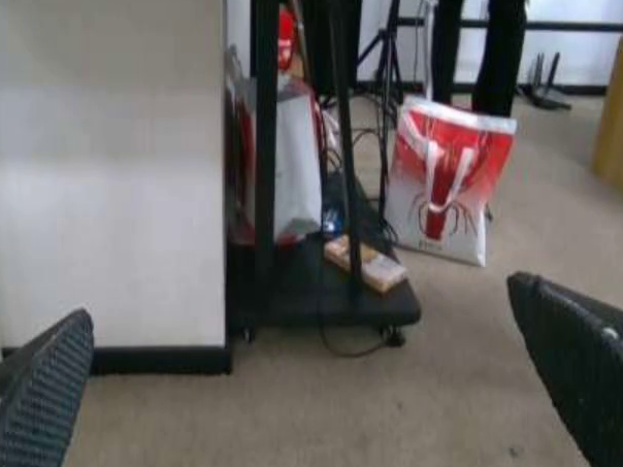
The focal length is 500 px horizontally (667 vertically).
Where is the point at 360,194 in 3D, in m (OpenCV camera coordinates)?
(0.149, -0.085, 1.561)

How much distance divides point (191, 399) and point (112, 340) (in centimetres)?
17.8

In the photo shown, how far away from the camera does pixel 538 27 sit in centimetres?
277.8

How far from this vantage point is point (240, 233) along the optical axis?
1.216 metres

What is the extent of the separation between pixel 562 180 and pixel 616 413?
6.976ft

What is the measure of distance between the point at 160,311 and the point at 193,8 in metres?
0.419

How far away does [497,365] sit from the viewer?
1100 millimetres

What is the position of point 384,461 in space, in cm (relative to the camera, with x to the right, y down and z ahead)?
(12.5, 29.5, 86.3)

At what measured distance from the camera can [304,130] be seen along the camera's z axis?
1.119 meters

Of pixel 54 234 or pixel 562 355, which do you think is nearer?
pixel 562 355

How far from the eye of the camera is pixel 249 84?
113.4cm

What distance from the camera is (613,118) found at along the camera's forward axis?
1994 millimetres

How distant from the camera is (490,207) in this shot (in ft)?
5.775

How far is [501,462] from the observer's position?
0.887m

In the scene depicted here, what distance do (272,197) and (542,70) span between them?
2539 millimetres

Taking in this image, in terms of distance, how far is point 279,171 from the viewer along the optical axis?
1091 millimetres

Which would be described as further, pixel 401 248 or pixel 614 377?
pixel 401 248

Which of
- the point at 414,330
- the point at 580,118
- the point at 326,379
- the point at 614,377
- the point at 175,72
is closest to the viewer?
the point at 614,377

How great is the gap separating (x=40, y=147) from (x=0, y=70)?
0.351 ft

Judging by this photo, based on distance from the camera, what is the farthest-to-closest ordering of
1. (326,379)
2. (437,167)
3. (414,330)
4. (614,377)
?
(437,167) > (414,330) > (326,379) > (614,377)

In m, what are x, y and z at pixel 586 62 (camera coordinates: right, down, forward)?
(1.576, -0.734, 3.103)

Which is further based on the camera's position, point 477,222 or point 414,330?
point 477,222

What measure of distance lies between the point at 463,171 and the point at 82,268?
94.8 cm
